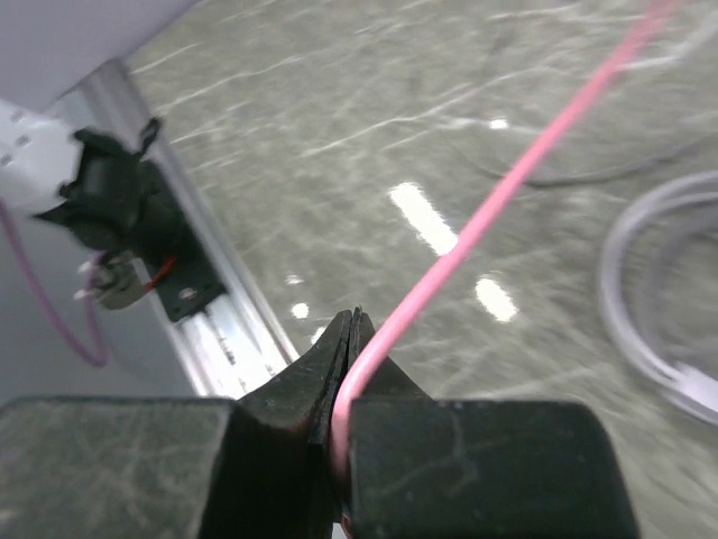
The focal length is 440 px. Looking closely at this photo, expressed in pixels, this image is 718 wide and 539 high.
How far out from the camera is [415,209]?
0.426 m

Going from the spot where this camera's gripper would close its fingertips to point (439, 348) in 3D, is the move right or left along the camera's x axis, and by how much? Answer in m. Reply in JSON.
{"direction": "right", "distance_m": 0.068}

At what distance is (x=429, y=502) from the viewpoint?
0.097ft

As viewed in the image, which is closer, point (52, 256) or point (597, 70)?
point (597, 70)

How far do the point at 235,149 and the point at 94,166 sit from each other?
173 millimetres

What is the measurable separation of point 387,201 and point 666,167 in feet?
0.813

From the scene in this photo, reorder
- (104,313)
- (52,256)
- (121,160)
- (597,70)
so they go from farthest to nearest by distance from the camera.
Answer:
(52,256), (104,313), (597,70), (121,160)

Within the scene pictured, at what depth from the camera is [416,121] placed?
1.488 feet

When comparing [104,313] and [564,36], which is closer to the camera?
[564,36]

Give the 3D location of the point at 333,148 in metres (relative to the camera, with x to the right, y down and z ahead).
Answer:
(-0.036, -0.125, 0.469)

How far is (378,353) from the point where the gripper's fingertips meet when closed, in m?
0.049

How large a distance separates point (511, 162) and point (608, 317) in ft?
0.545

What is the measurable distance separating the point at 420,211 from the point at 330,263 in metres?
0.100

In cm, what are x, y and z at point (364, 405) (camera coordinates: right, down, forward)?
(0.0, 1.1, 3.4)

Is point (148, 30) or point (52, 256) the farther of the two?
point (148, 30)

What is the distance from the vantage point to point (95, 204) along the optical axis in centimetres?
35.0

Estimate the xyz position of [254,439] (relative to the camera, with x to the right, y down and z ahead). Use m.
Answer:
(-0.010, 0.016, 0.040)

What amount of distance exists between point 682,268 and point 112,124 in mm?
646

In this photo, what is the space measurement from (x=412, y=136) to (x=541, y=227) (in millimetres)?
158

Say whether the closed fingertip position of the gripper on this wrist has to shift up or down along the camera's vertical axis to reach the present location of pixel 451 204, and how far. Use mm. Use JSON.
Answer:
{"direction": "up", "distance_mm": 77}

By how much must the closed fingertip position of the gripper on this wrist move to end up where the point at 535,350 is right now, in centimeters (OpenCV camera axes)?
(14.4, 5.1, 21.4)

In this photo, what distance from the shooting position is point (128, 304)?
470 millimetres

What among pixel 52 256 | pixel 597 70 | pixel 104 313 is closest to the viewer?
pixel 597 70

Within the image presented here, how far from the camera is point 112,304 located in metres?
0.475

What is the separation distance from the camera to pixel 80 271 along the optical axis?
19.75 inches

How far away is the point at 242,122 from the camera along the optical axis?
1.675ft

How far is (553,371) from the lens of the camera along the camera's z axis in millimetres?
356
